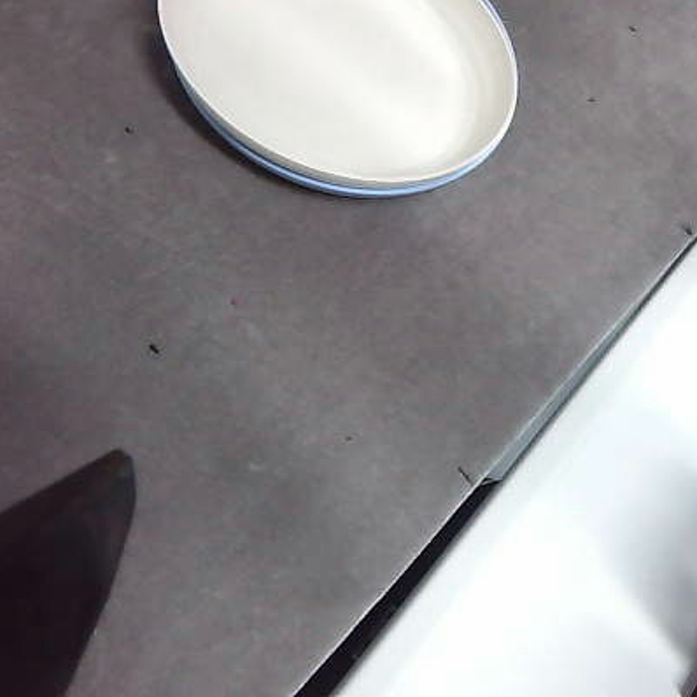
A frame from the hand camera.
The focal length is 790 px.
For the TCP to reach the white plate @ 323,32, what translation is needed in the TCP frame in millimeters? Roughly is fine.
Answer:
65 millimetres left, 42 millimetres up and 386 millimetres forward.
